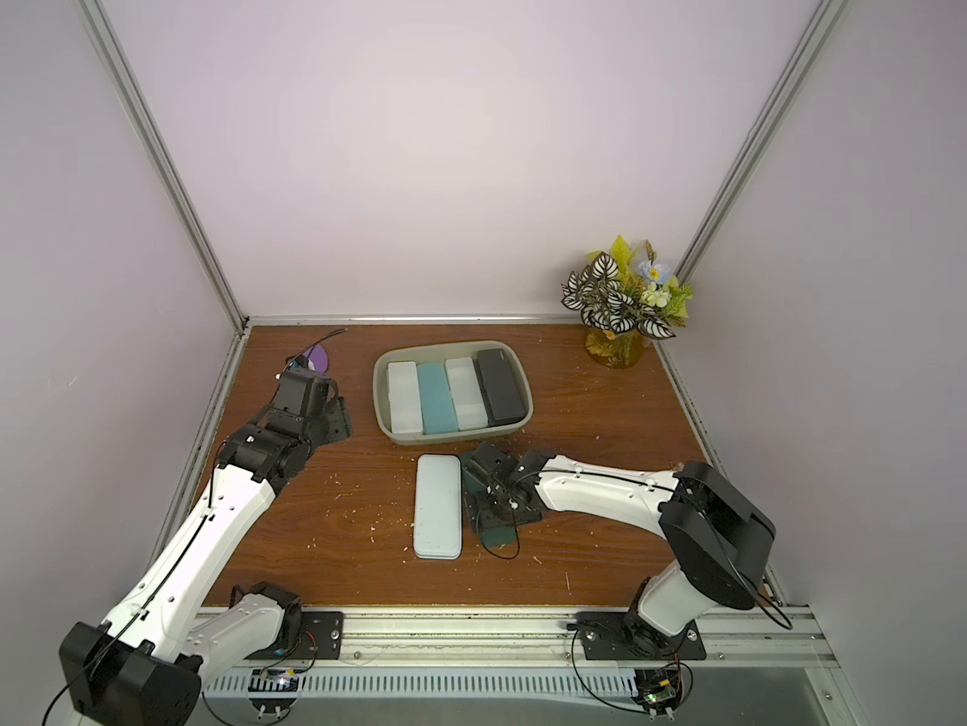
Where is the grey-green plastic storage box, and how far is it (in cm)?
(465, 389), 105.6 cm
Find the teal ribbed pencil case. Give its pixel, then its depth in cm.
(437, 406), 103.5 cm
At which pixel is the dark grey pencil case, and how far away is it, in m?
(503, 400), 1.010 m
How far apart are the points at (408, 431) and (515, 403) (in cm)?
25.4
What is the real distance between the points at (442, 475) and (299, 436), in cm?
42.9
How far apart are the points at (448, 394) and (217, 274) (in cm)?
65.8
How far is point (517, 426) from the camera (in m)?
0.963
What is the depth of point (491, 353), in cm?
109.5
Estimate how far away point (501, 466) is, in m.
0.699
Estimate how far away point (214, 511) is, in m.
0.464
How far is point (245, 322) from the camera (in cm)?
127.4
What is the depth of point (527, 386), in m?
1.011
